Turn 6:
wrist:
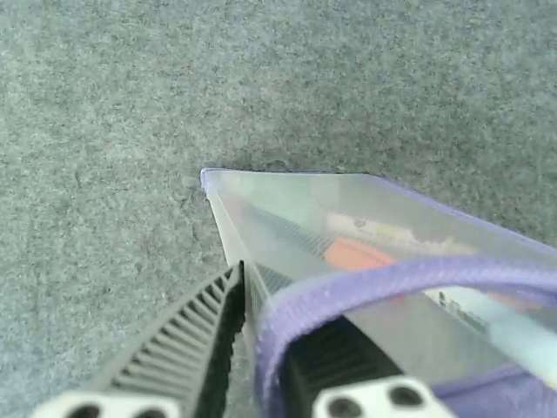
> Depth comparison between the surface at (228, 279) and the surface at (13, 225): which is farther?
the surface at (13, 225)
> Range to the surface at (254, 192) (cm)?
26 centimetres
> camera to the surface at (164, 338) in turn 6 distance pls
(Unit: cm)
10 centimetres
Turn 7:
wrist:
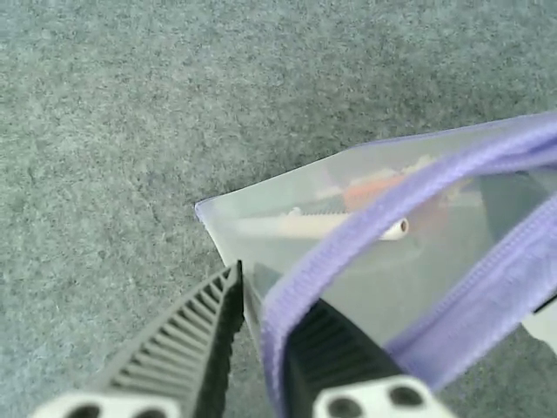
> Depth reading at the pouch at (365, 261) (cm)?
29 centimetres
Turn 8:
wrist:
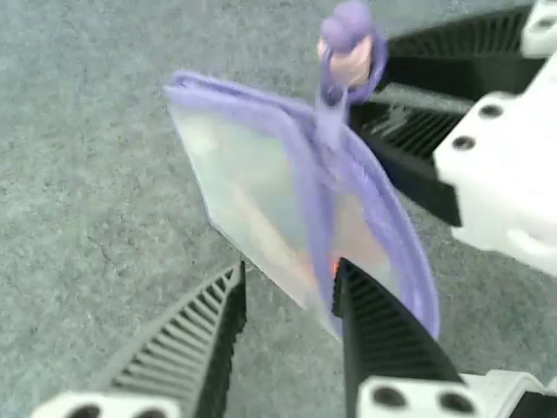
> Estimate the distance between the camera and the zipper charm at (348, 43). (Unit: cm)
11 centimetres
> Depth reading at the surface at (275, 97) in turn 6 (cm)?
30 centimetres
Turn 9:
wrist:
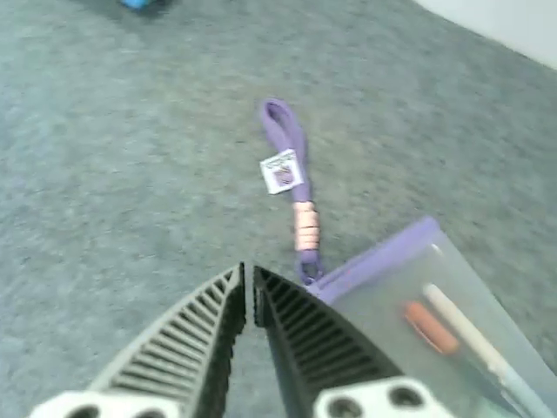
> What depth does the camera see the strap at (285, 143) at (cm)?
33 centimetres
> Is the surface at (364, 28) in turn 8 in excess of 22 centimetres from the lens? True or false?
false
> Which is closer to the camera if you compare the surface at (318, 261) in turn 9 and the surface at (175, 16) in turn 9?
the surface at (318, 261) in turn 9
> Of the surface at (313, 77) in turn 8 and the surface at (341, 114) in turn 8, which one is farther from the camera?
the surface at (313, 77) in turn 8
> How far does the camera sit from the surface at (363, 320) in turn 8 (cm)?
10 centimetres
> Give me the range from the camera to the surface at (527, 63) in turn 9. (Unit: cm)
39 centimetres
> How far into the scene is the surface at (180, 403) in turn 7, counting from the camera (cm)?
7 centimetres
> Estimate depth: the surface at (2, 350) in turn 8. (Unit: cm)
28 centimetres
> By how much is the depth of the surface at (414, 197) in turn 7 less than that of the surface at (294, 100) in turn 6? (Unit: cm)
20 centimetres
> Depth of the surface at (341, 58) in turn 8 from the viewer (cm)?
12 centimetres
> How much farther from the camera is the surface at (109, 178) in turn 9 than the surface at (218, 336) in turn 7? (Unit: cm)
21 centimetres
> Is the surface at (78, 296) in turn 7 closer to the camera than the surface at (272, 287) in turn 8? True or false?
true
